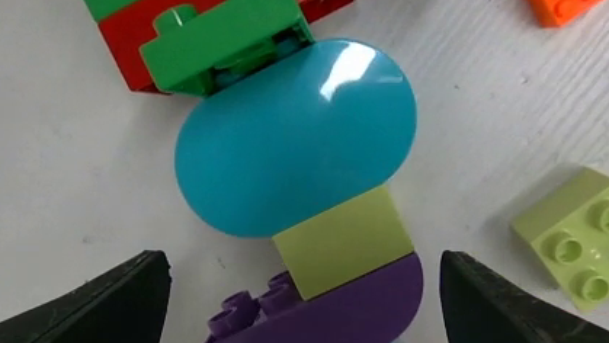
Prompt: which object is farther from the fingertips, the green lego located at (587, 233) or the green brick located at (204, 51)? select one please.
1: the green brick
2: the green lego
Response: 2: the green lego

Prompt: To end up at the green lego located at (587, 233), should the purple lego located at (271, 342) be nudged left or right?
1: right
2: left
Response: 1: right

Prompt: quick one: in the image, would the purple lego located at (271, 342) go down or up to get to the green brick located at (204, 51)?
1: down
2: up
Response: 2: up

